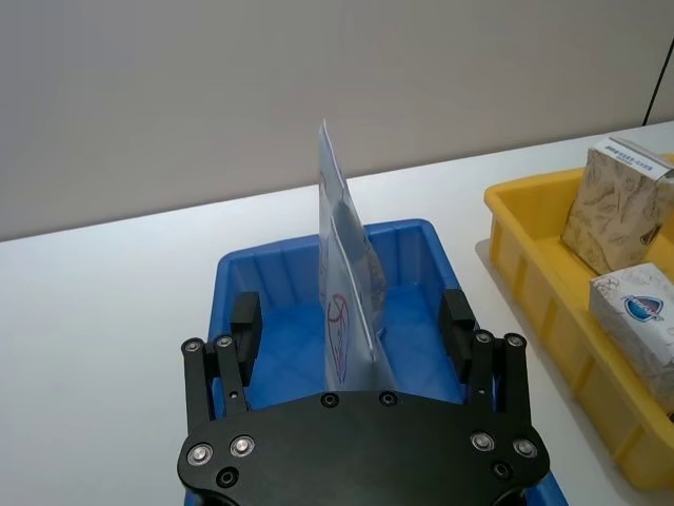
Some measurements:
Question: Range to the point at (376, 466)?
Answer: 9.9 cm

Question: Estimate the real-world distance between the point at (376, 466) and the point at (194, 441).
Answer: 4.6 cm

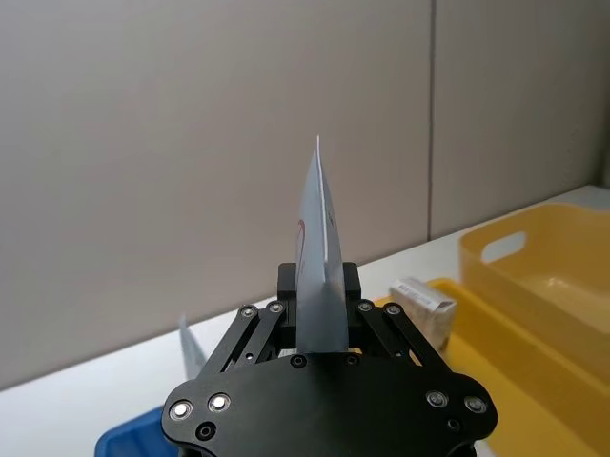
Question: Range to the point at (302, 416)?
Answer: 10.1 cm

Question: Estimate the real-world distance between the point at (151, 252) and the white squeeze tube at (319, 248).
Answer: 34.5 cm

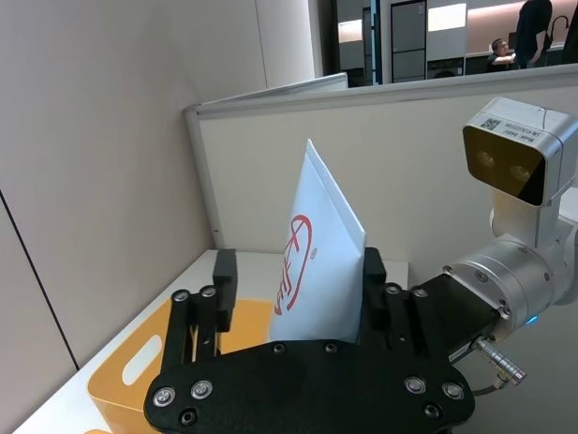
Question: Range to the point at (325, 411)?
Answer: 10.8 cm

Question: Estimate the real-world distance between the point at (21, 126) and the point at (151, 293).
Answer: 38.4 cm

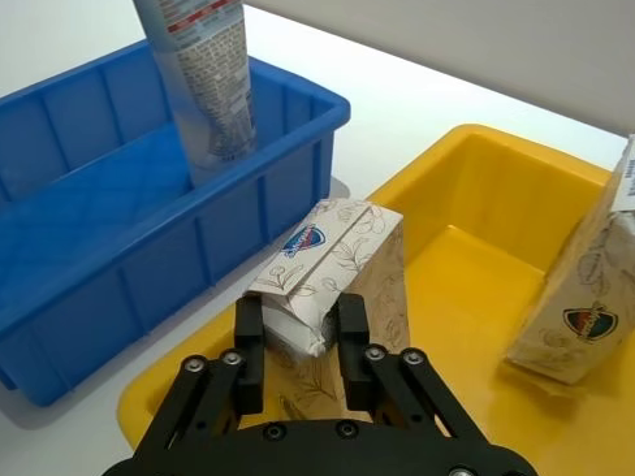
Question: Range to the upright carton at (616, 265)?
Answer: 18.5 cm

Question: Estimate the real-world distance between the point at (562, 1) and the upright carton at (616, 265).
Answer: 23.6 cm

